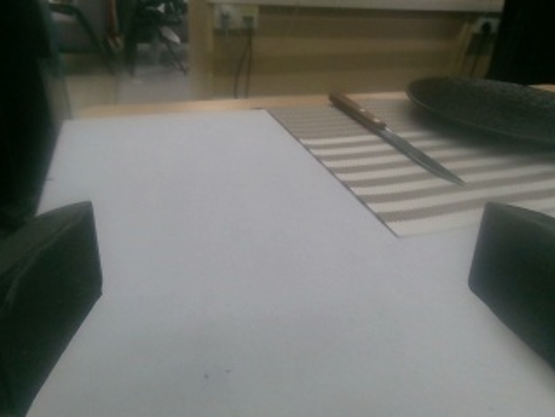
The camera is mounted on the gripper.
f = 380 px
Quick one: the surface at (51, 44) or the knife at (396, 138), which is farther out from the camera?
=> The surface at (51, 44)
Farther one, the surface at (285, 372) or the surface at (80, 167)?
=> The surface at (80, 167)
distance from camera to the surface at (141, 258)?
=> About 20.4 cm
The surface at (399, 240) is how far from the camera?
=> About 24.0 cm
Straight-line distance, the knife at (396, 138) to the surface at (51, 44)?
=> About 112.8 cm
Camera distance of the surface at (446, 379)?
=> About 16.3 cm
How far off is the surface at (434, 200) from whoever took this picture?
=> About 28.7 cm
